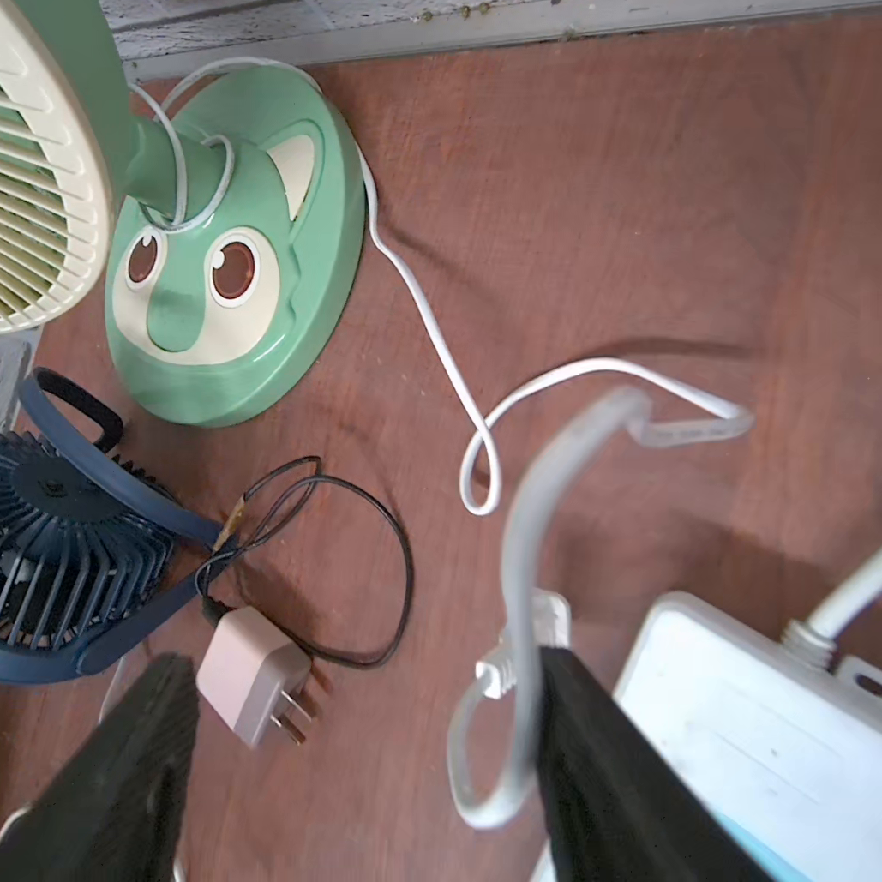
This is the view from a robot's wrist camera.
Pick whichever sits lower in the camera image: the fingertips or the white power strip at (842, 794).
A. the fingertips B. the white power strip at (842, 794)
B. the white power strip at (842, 794)
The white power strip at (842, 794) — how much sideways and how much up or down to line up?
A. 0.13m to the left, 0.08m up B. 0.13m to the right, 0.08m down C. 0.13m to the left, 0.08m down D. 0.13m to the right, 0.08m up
B. 0.13m to the right, 0.08m down
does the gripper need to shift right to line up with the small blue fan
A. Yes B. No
B. No
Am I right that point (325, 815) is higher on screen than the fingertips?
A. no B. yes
A. no
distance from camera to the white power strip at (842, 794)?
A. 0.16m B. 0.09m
A. 0.16m
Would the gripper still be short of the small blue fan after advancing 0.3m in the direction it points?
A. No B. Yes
A. No
